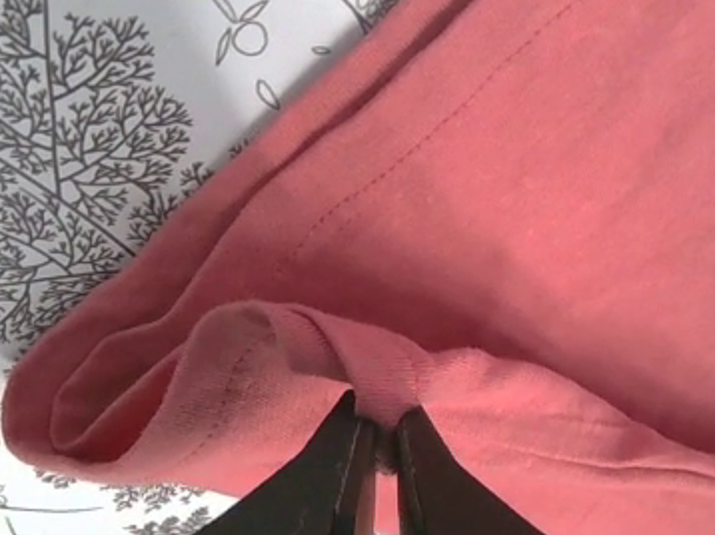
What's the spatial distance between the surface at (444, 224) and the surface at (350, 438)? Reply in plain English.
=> 2.5 inches or so.
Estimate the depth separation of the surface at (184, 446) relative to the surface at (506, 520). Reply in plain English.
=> Roughly 3.1 inches farther from the camera.
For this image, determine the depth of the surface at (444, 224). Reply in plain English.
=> 6.5 inches.
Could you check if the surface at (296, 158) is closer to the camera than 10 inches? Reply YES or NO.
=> YES
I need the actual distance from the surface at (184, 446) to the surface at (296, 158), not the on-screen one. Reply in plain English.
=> That's roughly 2.6 inches.
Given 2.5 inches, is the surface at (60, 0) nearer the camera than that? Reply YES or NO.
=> NO
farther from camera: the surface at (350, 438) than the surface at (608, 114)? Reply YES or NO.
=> NO
